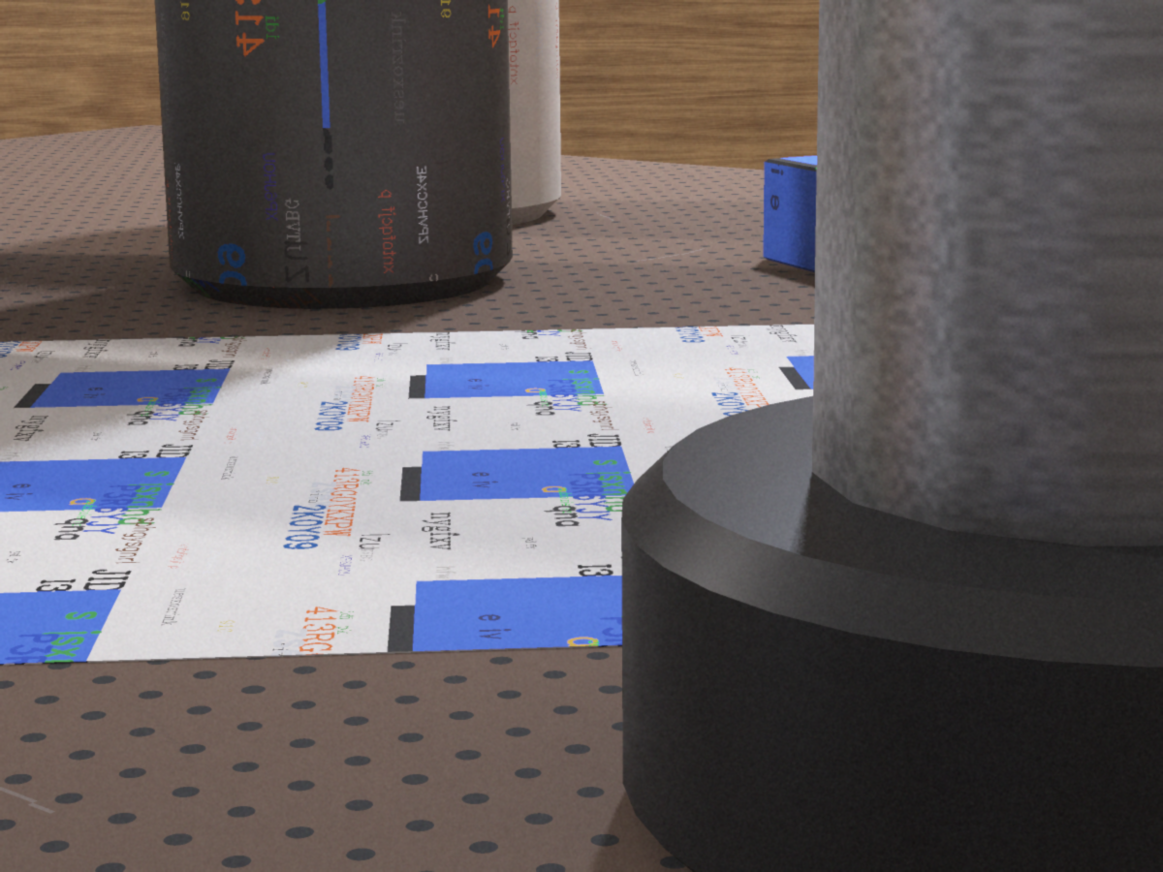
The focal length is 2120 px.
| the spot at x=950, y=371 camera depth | 182 mm |
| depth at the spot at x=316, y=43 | 475 mm |
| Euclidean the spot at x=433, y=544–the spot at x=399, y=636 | 41 mm |
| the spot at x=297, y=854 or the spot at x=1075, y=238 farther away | the spot at x=297, y=854 |
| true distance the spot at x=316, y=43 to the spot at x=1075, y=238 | 325 mm |
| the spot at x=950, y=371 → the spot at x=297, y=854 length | 78 mm |
